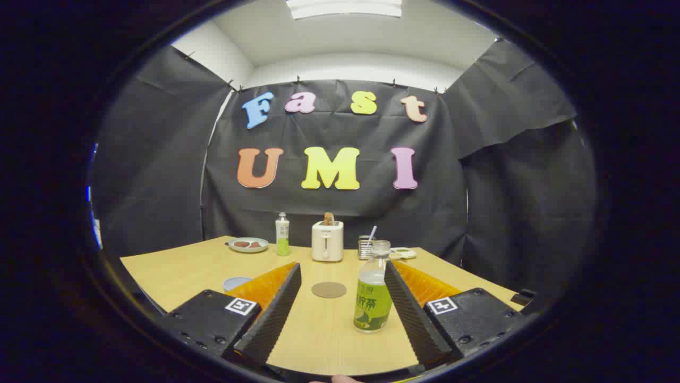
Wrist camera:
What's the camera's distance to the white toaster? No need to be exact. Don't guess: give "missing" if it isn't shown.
approx. 0.64 metres
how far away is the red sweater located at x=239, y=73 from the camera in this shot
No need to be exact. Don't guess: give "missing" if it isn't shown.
missing
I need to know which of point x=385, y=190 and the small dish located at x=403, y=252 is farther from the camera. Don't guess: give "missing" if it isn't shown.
point x=385, y=190
